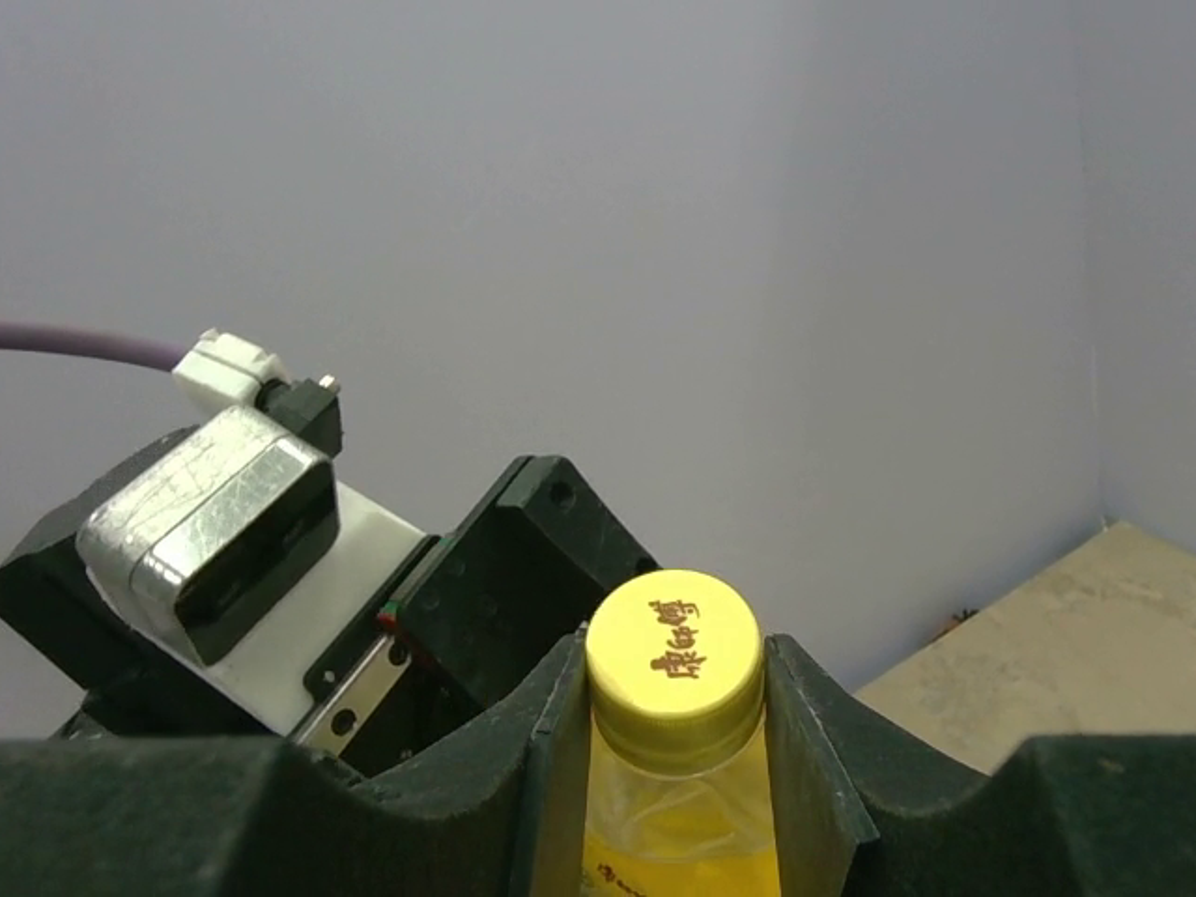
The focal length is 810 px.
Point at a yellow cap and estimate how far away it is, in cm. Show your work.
Location: (675, 658)
Endpoints: (675, 570), (675, 774)
Size in pixels = 774 - 570 = 204 px
Actual size ~ 3.2 cm
Depth = focal length * actual size / size in pixels = 810 * 3.2 / 204 = 12.7 cm
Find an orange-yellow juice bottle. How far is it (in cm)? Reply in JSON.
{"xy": [681, 841], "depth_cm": 13.2}
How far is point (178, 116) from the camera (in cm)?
46.2
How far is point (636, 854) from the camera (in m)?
0.135
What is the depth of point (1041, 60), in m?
0.678
